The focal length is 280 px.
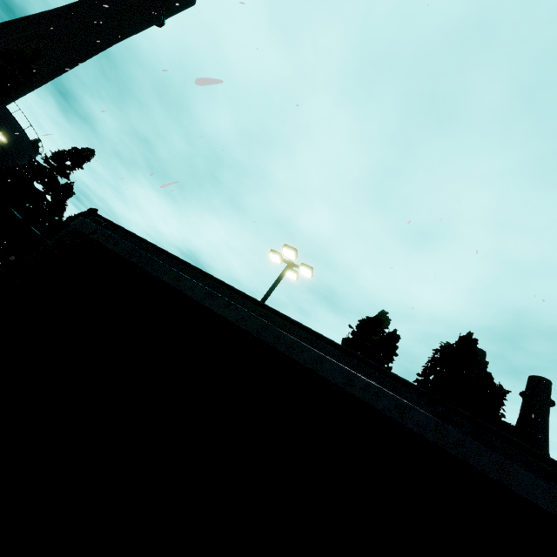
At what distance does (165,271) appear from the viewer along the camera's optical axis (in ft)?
6.43

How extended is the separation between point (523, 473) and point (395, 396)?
21.6 inches

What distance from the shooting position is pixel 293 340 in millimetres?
1588

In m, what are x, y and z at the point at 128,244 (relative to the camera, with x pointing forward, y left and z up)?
(2.14, 1.15, 0.26)

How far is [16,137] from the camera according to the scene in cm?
3347

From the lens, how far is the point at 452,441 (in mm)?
1253

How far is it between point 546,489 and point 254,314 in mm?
1511

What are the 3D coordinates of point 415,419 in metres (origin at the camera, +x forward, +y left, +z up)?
(1.32, -0.65, -0.66)

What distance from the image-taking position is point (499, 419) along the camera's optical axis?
18000mm

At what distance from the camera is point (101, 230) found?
89.3 inches

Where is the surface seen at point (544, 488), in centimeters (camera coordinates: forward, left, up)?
(114, -108, -86)

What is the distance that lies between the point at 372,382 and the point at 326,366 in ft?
0.78

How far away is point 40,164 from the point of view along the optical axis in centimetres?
3319

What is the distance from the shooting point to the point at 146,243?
2188 mm

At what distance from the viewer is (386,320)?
77.0ft
